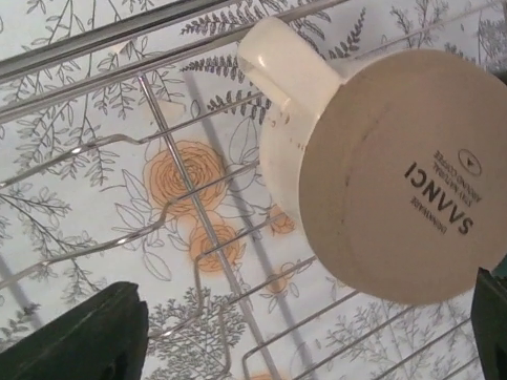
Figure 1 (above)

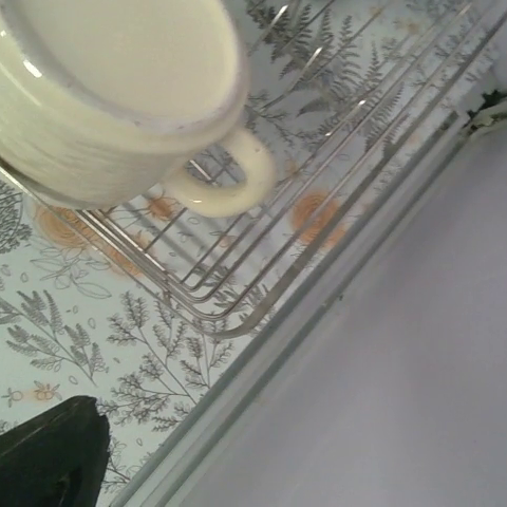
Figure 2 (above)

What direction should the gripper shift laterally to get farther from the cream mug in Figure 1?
left

